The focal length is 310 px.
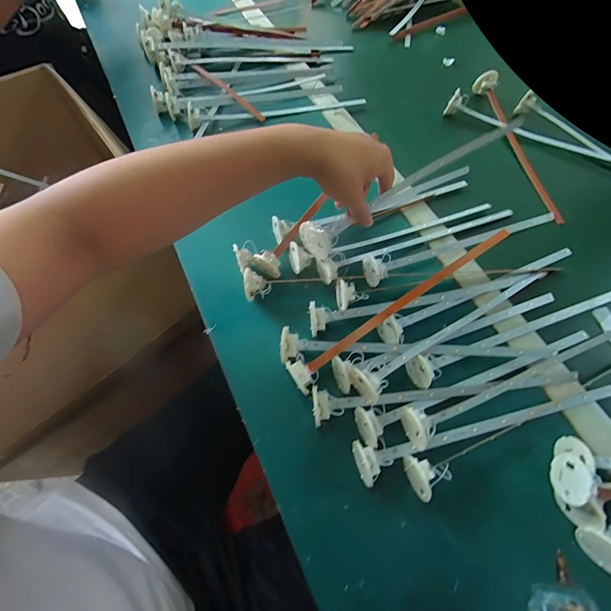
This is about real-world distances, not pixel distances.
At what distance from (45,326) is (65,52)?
0.782 metres

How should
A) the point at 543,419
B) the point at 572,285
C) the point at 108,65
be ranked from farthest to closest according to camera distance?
the point at 108,65 → the point at 572,285 → the point at 543,419

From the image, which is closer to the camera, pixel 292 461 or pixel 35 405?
pixel 292 461

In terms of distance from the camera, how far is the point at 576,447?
0.293 m

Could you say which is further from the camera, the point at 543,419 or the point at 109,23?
the point at 109,23

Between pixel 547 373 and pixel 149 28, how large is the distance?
2.787 ft

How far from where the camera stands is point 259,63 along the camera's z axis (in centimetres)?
58.5

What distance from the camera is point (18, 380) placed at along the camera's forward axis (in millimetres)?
454

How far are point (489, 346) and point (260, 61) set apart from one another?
0.630 m

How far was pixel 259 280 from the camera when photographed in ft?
1.190

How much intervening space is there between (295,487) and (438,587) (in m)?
0.146

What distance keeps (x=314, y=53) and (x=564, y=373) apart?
675 millimetres

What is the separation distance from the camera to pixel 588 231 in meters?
0.446

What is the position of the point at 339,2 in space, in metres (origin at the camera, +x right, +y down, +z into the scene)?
(0.076, -0.680, 0.707)

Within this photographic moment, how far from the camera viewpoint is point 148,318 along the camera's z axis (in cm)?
53.4

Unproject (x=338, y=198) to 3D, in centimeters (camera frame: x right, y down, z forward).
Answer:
(3.4, -11.1, 32.5)

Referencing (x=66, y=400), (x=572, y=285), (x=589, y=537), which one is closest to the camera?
(x=589, y=537)

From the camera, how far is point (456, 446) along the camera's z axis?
0.997 ft

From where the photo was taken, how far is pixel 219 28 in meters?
0.615

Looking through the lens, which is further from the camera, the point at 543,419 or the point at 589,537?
the point at 543,419

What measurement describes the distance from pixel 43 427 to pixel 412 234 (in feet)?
2.621

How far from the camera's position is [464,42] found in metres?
0.639

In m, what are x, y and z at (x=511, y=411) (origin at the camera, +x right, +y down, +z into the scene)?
(0.213, 0.110, 0.326)
